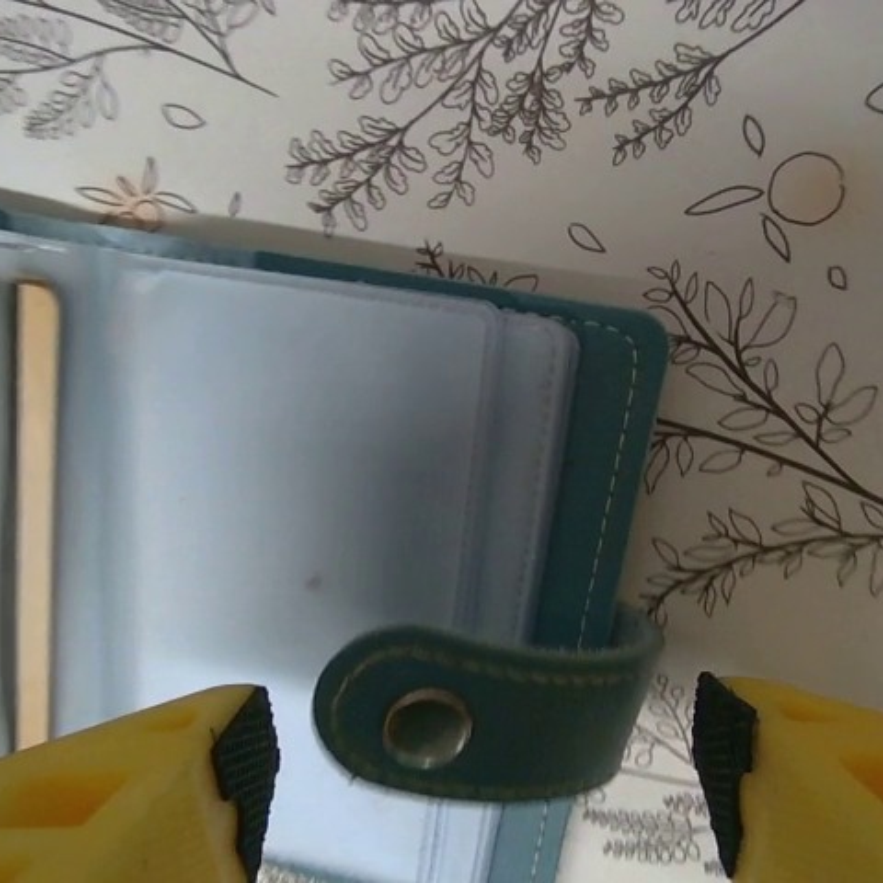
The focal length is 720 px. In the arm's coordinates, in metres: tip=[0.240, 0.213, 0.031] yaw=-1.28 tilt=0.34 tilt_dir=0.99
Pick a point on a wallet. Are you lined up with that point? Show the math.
Wallet: pixel (346, 486)
Going straight down, the gripper lands at: (485, 714)
Error right in the image ≈ -0.022 m
Error up in the image ≈ 0.027 m
Image right, in the arm's axes = (cos(yaw), sin(yaw)) = (cos(-1.28), sin(-1.28)) = (0.287, -0.958)
Image up, in the arm's axes = (-sin(yaw), cos(yaw)) = (0.958, 0.287)
Move = error right * image right + error up * image up = -0.022 * (0.287, -0.958) + 0.027 * (0.958, 0.287) = (0.020, 0.029) m
Goal = tip + move = (0.240, 0.213) + (0.020, 0.029) = (0.260, 0.242) m
Distance to move = sqrt(0.020^2 + 0.029^2) = 0.035 m
Lined up (within 0.02 m)? 0.035 >= 0.02, so no
